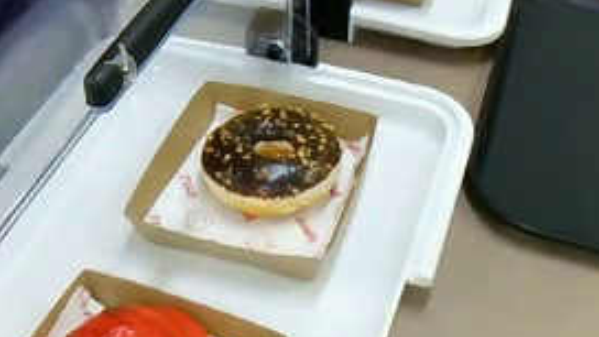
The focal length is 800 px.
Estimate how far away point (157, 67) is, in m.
0.630
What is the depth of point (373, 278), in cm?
49.4
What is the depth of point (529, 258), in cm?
50.7
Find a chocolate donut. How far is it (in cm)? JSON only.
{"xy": [274, 157], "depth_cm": 53.7}
